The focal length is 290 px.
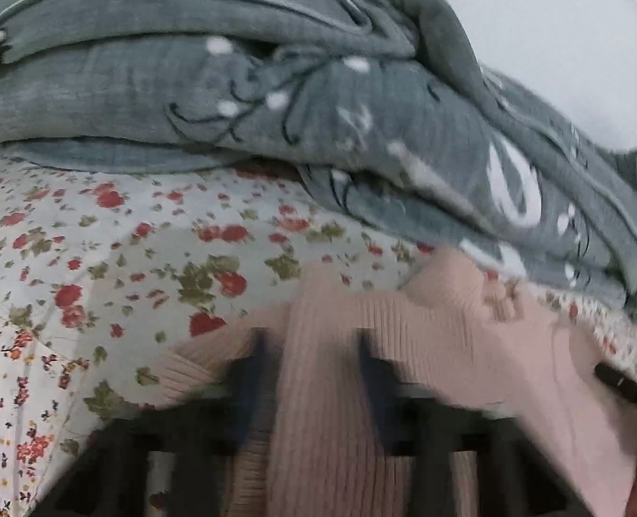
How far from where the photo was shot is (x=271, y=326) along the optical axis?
0.14 meters

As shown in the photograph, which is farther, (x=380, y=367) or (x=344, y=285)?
(x=344, y=285)

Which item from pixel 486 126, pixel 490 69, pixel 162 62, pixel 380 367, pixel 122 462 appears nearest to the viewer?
pixel 122 462

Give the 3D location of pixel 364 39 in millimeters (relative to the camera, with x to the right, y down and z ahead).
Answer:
(39, -180, 187)

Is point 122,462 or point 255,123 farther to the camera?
point 255,123

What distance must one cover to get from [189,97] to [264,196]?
0.11 meters

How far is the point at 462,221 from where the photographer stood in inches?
9.37

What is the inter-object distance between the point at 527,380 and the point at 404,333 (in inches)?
4.60

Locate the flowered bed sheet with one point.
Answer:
[56, 289]

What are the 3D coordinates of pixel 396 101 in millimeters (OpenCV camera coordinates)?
(55, -109, 177)

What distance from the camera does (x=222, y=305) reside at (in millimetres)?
156

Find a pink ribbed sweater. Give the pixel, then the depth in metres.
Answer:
[411,327], 0.157 metres

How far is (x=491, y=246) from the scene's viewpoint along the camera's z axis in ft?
0.80

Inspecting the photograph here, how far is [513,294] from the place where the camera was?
0.21m

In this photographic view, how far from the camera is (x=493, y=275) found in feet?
0.80

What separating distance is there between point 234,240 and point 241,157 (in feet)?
0.35

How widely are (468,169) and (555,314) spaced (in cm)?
17.6

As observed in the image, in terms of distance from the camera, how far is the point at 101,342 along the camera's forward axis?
11.2 cm

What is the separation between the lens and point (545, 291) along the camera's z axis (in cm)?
25.3
